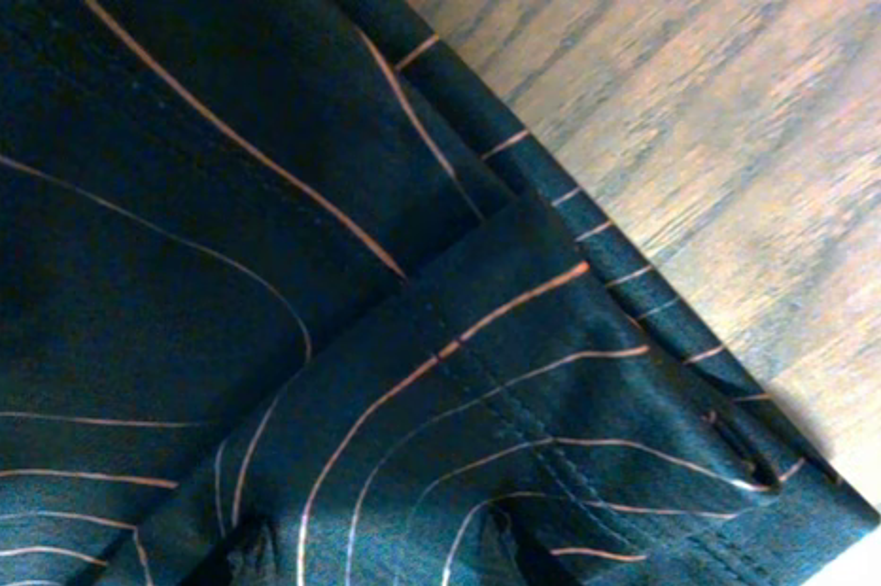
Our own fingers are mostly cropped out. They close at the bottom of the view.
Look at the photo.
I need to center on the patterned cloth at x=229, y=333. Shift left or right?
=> left
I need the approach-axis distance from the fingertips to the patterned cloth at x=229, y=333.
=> approx. 8mm
